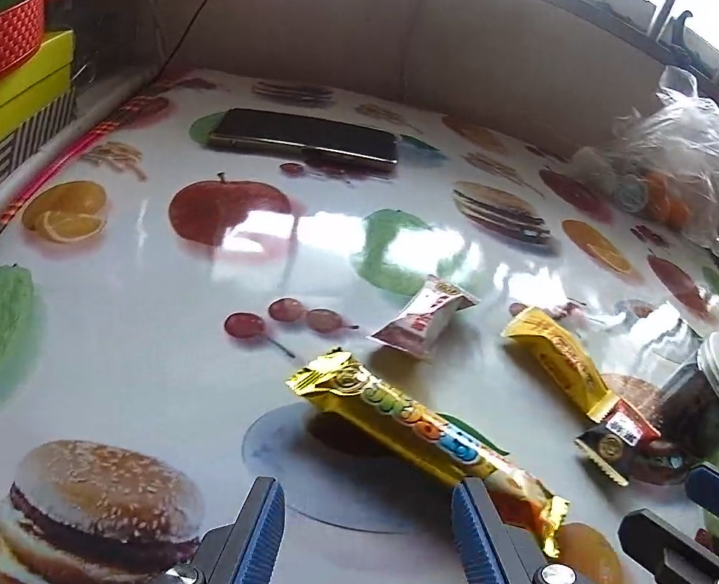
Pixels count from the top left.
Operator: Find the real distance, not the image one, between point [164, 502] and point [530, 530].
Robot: 15.0 cm.
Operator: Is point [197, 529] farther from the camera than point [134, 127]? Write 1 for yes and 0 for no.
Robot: 0
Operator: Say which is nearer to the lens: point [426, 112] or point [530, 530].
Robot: Point [530, 530].
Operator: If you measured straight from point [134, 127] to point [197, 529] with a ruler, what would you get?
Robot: 35.8 cm.
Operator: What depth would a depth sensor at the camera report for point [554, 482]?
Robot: 19.5 cm.
